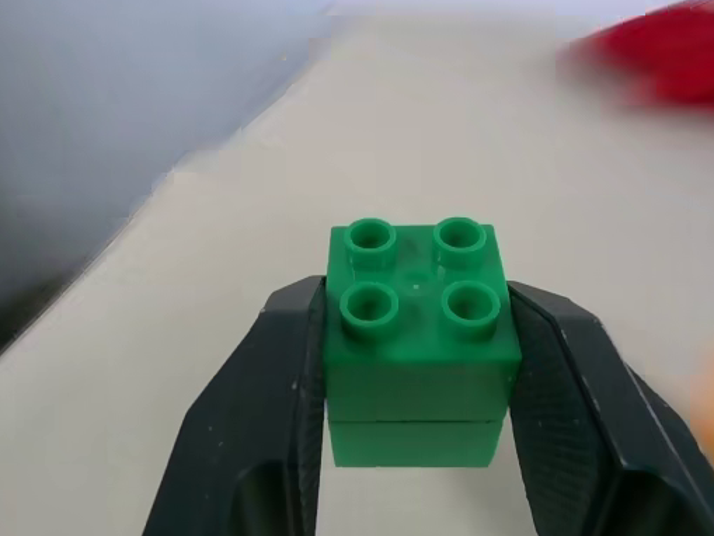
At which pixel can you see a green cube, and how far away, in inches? (x=415, y=344), 3.4 inches
